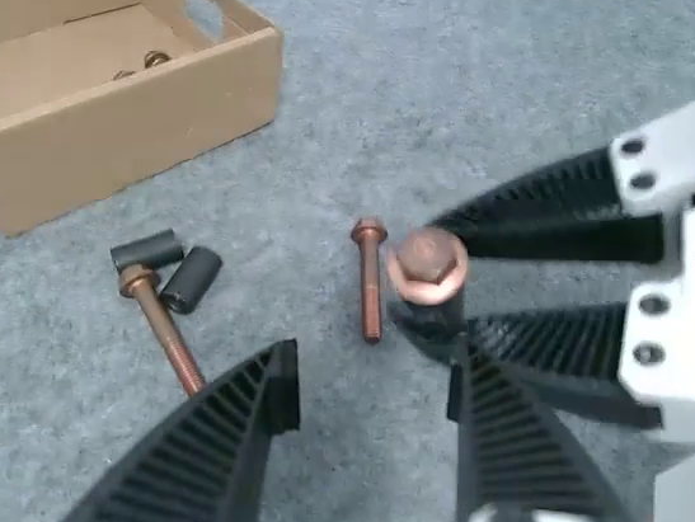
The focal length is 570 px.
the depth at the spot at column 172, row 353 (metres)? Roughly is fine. Judging by eye, the spot at column 172, row 353 is 0.27 meters from the camera.
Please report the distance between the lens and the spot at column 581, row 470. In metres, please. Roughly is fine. From where the picture was taken, the spot at column 581, row 470 is about 0.09 meters away.
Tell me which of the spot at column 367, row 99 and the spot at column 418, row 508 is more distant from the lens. Between the spot at column 367, row 99 and the spot at column 418, row 508, the object deeper in the scene is the spot at column 367, row 99.
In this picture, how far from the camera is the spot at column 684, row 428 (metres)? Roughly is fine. The distance between the camera and the spot at column 684, row 428 comes out to 0.11 meters.
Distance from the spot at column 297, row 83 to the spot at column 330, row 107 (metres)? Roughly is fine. A straight line from the spot at column 330, row 107 to the spot at column 297, row 83 would be 0.04 meters long.
